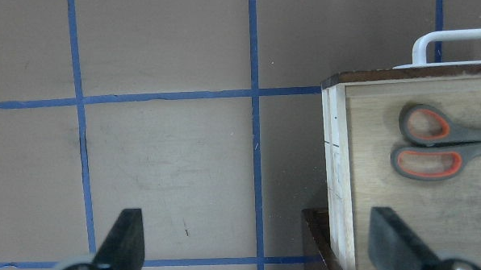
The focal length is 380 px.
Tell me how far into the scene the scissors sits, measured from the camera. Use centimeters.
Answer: approximately 37.9cm
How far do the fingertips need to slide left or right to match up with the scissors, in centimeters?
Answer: right 20.6cm
